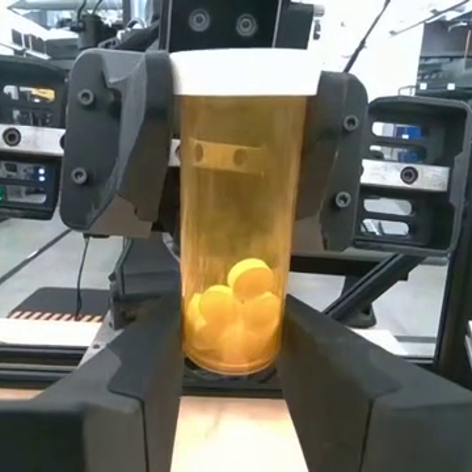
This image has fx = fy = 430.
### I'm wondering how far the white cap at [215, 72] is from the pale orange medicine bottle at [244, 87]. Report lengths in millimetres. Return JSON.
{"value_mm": 5}

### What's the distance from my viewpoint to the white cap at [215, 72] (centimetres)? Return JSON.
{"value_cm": 7.1}

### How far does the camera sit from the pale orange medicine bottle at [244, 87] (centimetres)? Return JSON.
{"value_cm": 7.1}

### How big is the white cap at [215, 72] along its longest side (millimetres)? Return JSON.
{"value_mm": 25}

